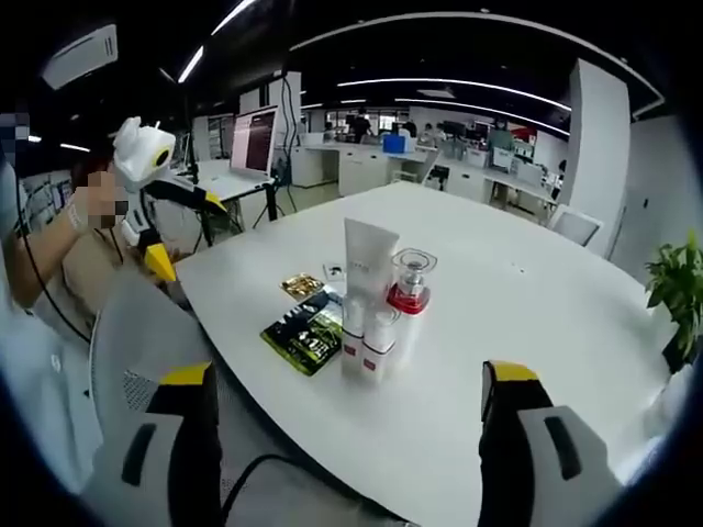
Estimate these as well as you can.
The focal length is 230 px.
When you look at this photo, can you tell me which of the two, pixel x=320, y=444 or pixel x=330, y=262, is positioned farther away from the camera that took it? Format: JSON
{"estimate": "pixel x=330, y=262"}

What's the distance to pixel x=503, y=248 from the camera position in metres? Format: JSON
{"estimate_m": 0.590}

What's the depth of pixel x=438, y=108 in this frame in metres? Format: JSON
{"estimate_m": 4.127}

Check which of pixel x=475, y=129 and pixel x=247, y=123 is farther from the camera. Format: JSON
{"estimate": "pixel x=475, y=129"}

